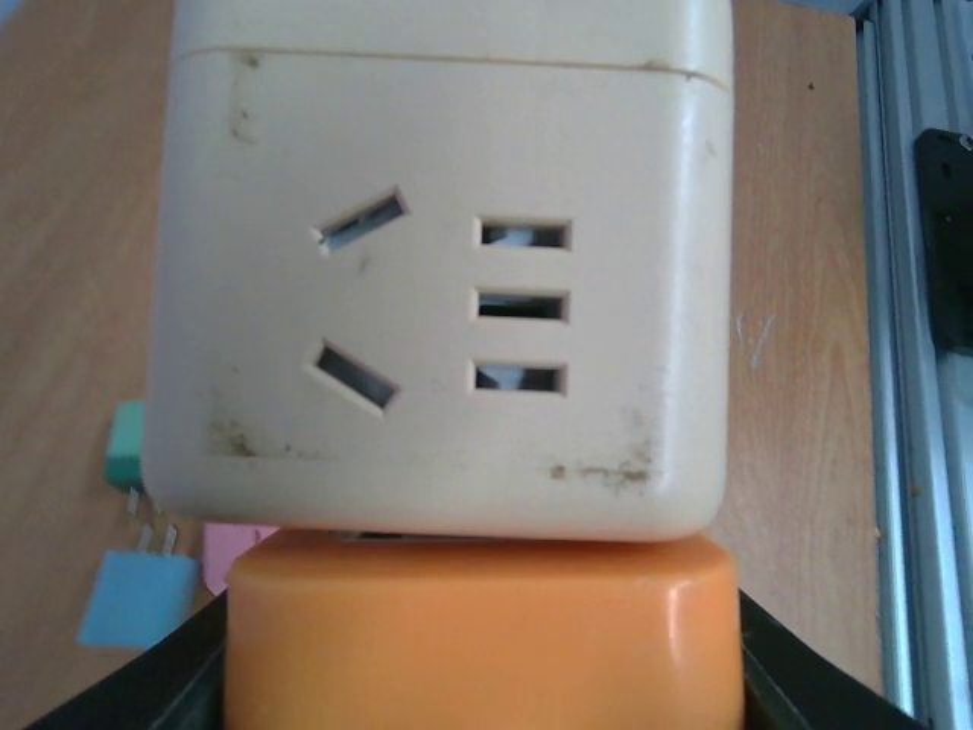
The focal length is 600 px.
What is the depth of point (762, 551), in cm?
32.8
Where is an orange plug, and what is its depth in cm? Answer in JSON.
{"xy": [482, 631], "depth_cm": 5.4}
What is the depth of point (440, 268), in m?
0.053
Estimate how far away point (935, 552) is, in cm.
33.3
